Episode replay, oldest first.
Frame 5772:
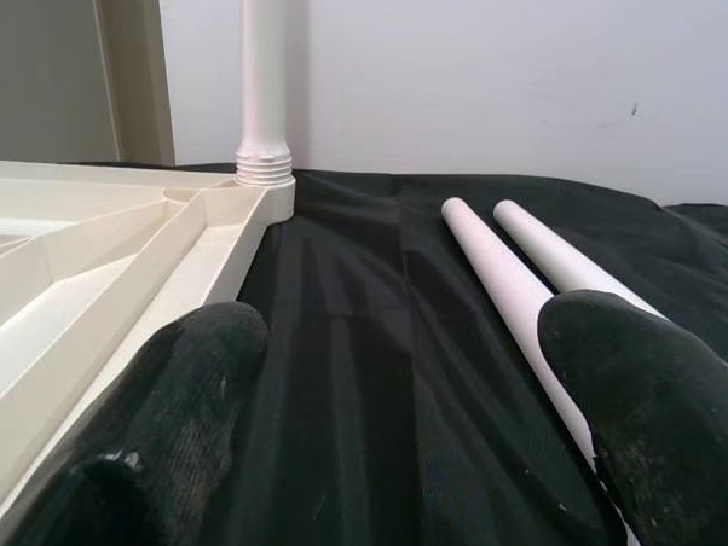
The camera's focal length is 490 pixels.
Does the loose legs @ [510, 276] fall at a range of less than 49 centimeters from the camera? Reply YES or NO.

YES

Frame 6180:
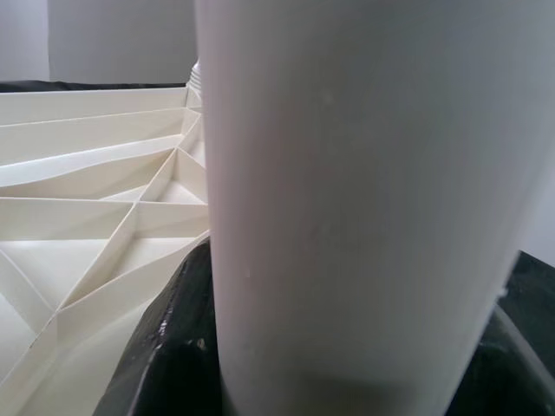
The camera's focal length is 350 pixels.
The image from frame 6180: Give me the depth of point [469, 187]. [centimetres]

5.0 centimeters

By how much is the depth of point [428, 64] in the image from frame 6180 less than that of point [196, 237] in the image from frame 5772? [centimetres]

34.0 centimeters

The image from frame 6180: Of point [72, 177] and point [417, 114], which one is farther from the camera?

Point [72, 177]

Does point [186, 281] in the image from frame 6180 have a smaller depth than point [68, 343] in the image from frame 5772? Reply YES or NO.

YES

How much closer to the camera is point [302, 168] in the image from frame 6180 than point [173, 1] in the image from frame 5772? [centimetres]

45.0 centimeters

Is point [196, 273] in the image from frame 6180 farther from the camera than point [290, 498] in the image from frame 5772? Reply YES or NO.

NO

